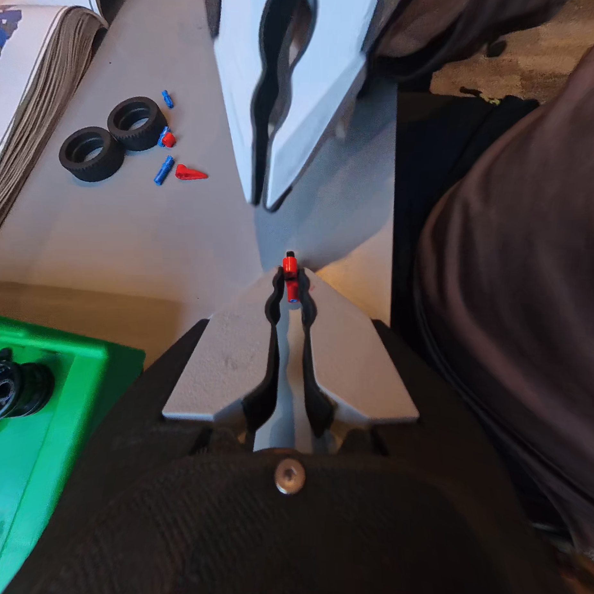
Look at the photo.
The distance separating the grey table near column 134, row 237 and the small red block near column 168, row 139 is roughly 8 centimeters.
From the viewpoint of this photo, the small red block near column 168, row 139 is 20 centimeters away.
From where the picture was taken, pixel column 443, row 358 is about 23 centimeters away.
The photo places the pointed red wedge near column 189, row 172 at a depth of 19 centimeters.
